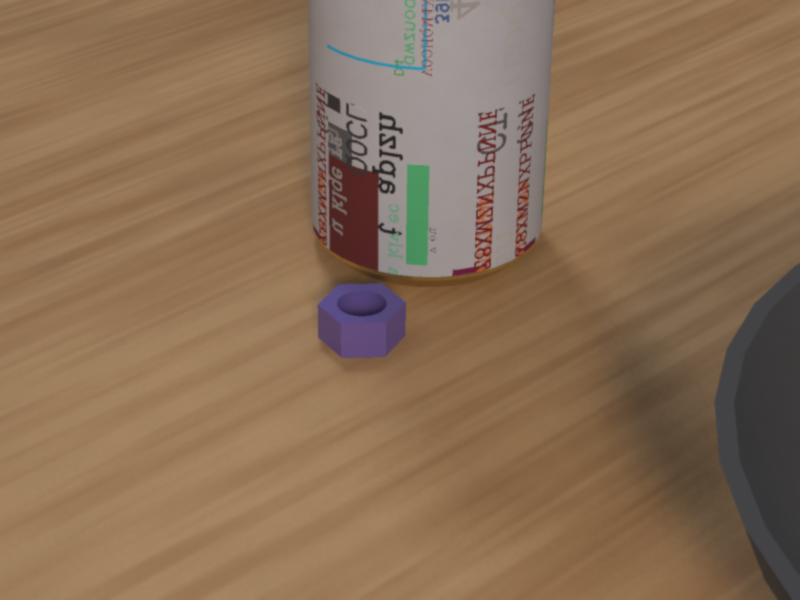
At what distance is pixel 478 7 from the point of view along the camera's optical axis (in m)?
0.358

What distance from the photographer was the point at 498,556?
12.40 inches

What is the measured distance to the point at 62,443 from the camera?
0.343 metres

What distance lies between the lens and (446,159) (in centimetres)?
37.4

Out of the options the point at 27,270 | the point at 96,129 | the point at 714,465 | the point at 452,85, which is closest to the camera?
the point at 714,465

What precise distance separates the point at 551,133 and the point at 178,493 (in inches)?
6.87

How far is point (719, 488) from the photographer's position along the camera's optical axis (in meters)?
0.333

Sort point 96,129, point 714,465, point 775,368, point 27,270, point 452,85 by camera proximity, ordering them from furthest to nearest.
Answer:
point 96,129
point 27,270
point 452,85
point 714,465
point 775,368

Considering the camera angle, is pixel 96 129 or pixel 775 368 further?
pixel 96 129

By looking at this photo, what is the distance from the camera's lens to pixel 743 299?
15.42 inches

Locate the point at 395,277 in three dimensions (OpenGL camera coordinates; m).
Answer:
(-0.001, 0.005, -0.390)

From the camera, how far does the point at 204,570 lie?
311 millimetres

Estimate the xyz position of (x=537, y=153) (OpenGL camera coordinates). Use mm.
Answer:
(30, 32, -390)

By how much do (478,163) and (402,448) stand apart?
2.71 inches

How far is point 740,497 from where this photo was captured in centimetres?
25.4

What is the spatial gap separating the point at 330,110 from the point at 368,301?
4.2 centimetres

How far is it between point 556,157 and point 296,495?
0.153m

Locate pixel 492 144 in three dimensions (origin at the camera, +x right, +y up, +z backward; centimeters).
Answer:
(2.0, 3.3, -37.6)

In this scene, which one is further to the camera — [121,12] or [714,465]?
[121,12]

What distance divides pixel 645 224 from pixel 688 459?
0.094 m

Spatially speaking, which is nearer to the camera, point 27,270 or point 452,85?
point 452,85

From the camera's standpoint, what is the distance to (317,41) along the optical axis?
0.377 meters

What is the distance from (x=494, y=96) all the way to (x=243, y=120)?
0.115 m
